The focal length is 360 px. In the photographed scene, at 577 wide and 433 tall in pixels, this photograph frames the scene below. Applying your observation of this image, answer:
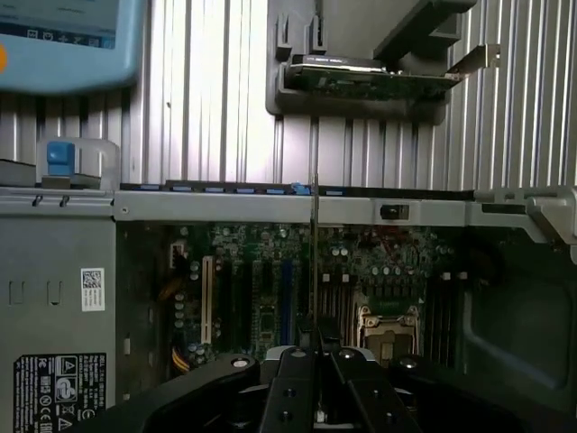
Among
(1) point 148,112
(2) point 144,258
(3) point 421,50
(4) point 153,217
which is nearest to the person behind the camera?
(4) point 153,217

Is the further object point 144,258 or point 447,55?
point 447,55

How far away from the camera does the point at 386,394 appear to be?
0.082 metres

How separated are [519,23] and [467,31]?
0.231 feet

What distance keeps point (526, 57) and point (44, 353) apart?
557mm

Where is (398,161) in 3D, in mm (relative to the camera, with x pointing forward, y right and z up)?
(407, 127, 67)

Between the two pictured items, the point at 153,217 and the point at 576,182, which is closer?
the point at 153,217

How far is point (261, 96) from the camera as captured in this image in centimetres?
38.1

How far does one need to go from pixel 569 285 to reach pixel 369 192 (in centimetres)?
19.1

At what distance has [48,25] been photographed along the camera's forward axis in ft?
1.026

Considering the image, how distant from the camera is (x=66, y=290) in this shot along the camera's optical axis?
0.679 feet

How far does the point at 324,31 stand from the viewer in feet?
1.209

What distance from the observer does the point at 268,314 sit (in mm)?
375

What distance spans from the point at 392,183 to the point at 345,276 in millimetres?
123

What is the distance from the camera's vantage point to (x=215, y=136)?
0.375 metres

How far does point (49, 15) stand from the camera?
0.313 metres

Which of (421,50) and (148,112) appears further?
(421,50)

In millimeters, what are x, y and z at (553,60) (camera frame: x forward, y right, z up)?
(430, 325, 196)

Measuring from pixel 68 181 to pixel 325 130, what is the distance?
264 mm

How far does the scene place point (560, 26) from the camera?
0.430 metres

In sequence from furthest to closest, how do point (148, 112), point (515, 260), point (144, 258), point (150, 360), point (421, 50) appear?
point (421, 50)
point (148, 112)
point (515, 260)
point (150, 360)
point (144, 258)

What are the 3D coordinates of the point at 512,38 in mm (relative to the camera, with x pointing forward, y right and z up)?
(421, 270, 219)

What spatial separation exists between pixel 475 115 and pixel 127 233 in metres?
0.400
